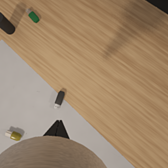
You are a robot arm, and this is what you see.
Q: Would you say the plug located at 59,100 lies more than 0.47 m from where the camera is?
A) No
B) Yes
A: A)
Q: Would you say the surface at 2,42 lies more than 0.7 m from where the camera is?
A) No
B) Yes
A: A)
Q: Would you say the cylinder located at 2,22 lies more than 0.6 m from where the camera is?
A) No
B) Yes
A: A)
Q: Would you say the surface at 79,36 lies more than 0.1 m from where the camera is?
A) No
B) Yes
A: B)
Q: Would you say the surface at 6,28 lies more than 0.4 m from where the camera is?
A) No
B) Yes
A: A)
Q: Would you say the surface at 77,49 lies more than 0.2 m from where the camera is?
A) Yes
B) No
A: A)
